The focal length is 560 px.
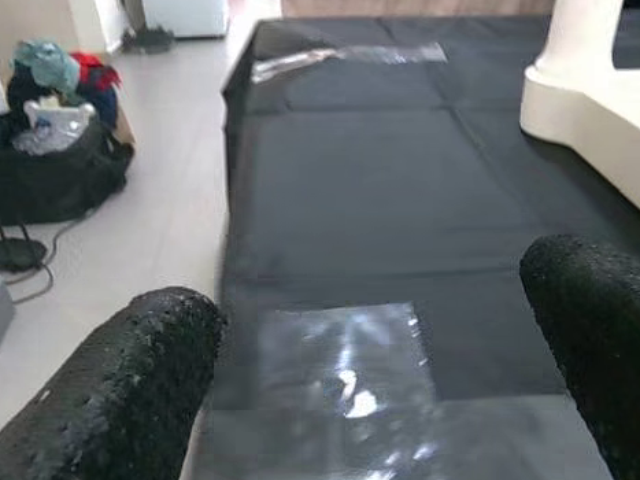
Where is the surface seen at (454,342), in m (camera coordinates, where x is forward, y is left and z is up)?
(0.210, -0.051, -0.039)

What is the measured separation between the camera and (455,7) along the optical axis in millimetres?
1203

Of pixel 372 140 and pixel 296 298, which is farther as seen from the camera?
pixel 372 140

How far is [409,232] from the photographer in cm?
28.0

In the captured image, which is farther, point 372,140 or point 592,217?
point 372,140

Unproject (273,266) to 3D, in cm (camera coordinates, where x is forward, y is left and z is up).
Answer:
(26.1, 2.1, -1.2)

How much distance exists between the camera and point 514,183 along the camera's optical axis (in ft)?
1.059

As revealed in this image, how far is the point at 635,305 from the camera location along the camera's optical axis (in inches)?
2.81

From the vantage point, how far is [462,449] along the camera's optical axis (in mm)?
169

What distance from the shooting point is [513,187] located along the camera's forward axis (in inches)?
12.51

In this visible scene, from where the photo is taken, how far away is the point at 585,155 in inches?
13.62

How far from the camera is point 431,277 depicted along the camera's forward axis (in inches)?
9.73

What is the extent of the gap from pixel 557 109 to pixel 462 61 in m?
0.196

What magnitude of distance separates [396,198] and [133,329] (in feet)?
0.803

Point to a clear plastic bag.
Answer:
(346, 380)

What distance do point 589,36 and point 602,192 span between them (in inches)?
4.53

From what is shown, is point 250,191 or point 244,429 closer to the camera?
point 244,429

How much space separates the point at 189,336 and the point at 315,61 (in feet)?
1.607
